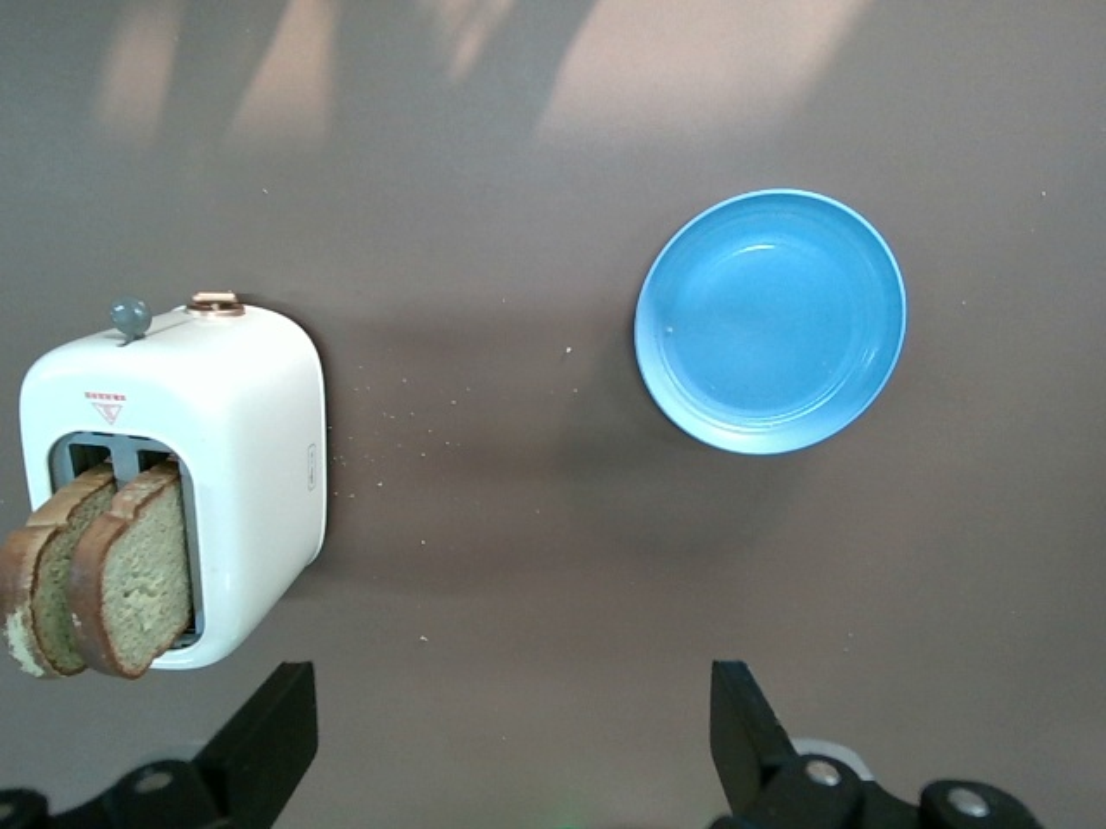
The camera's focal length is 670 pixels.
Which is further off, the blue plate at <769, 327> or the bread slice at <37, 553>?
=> blue plate
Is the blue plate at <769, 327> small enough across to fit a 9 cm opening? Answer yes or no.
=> No
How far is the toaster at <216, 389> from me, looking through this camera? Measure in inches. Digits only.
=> 15.6
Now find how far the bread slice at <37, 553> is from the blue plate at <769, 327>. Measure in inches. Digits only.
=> 19.3
